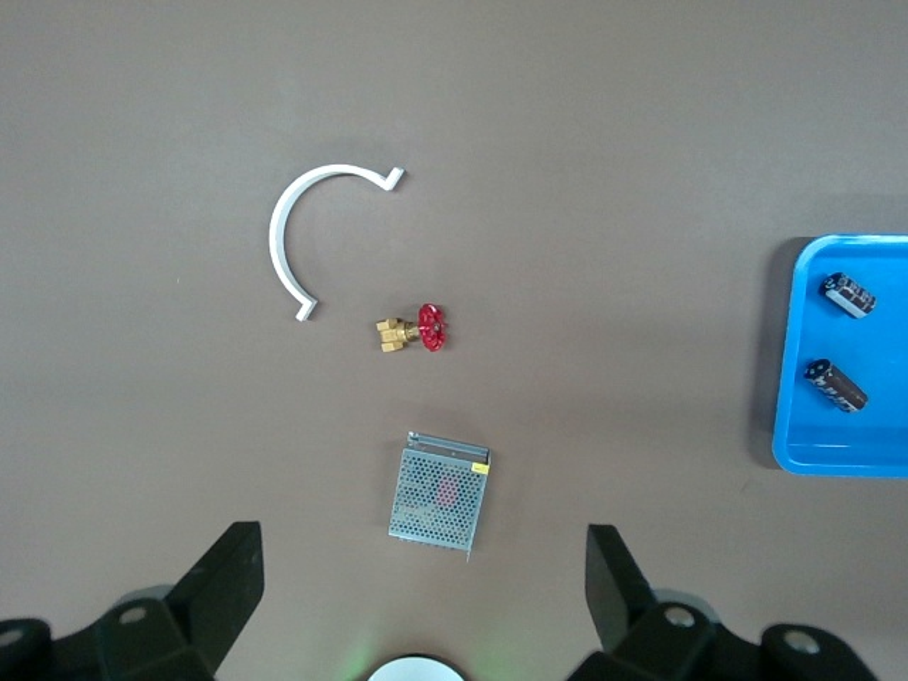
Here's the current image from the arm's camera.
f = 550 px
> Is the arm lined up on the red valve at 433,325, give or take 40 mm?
no
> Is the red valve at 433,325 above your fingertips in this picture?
yes
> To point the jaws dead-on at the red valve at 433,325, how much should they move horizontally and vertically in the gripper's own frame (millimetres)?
left: 17 mm and up: 47 mm
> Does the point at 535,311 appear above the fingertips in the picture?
yes
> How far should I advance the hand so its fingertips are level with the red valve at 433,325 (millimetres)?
around 430 mm
